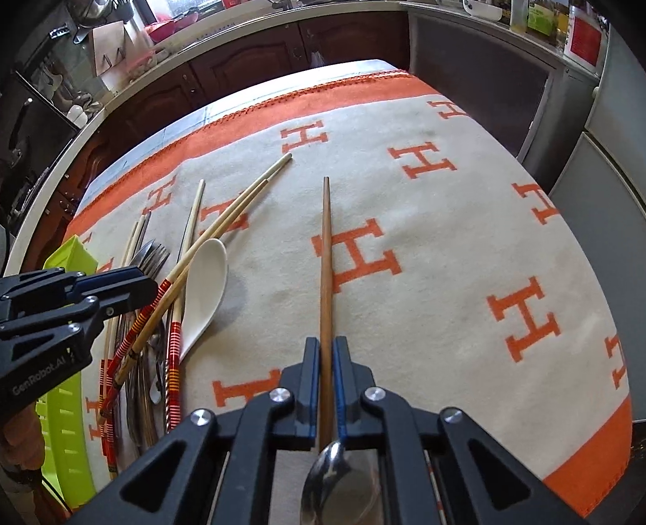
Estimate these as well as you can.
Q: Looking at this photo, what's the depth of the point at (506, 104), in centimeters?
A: ~38.3 cm.
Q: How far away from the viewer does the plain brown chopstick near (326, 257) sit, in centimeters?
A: ~15.5 cm.
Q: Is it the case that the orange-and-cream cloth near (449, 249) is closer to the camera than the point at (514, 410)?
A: Nope.
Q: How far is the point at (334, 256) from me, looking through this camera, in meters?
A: ~0.162 m.
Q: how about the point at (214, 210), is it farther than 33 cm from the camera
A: Nope.
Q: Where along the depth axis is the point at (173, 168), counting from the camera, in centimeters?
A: ~26.3 cm.
